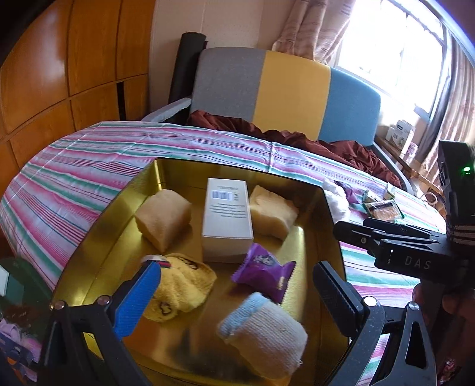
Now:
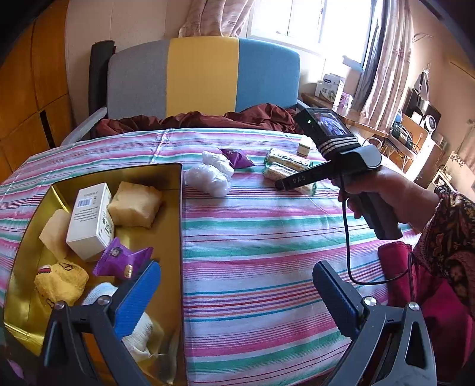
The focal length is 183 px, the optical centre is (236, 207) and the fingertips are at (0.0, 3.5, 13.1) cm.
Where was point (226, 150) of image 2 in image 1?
[340, 183]
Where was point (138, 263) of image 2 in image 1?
[286, 276]
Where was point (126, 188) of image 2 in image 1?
[264, 194]
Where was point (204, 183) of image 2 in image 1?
[333, 211]
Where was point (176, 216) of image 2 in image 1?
[304, 236]
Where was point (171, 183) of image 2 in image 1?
[309, 203]
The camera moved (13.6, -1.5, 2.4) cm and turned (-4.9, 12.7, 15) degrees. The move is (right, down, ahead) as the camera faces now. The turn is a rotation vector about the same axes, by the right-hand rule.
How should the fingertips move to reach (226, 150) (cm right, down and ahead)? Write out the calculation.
In image 1: (340, 183)
Lens distortion: too large to triangulate
Depth ≈ 34.3 cm
Right of the camera ≈ -1.8 cm
Down from the camera ≈ -11.1 cm
From the fingertips = (right, down, depth) - fingertips = (-1.8, -11.1, 34.3) - (0.0, 3.5, 13.1) = (-1.8, -14.6, 21.2) cm
Between the fingers? no
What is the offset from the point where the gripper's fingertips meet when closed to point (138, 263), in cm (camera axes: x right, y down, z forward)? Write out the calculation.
In image 1: (286, 276)
Lens distortion: too large to triangulate
Depth ≈ 17.4 cm
Right of the camera ≈ -10.7 cm
Down from the camera ≈ 6.2 cm
From the fingertips = (right, down, depth) - fingertips = (-10.7, 6.2, 17.4) - (0.0, 3.5, 13.1) = (-10.7, 2.7, 4.3) cm
Between the fingers? no
